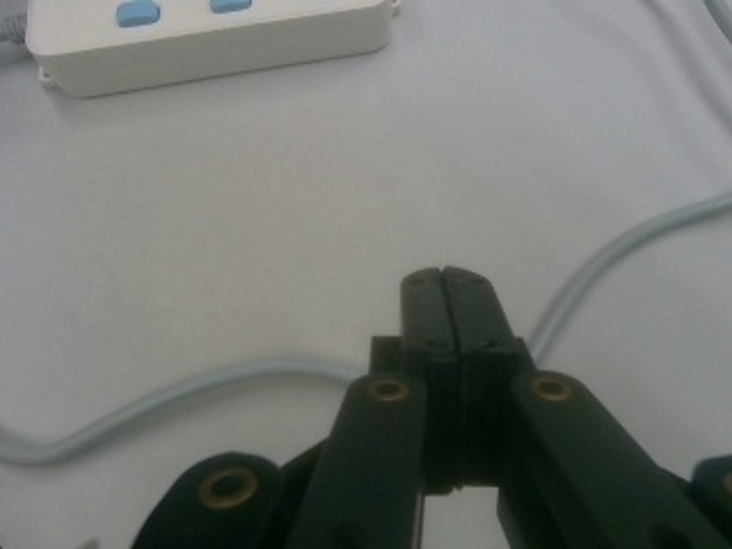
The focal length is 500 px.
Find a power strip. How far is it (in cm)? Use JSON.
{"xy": [113, 46], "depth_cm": 21.9}
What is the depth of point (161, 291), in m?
0.21
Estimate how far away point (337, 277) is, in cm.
21.0
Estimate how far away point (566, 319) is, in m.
0.20
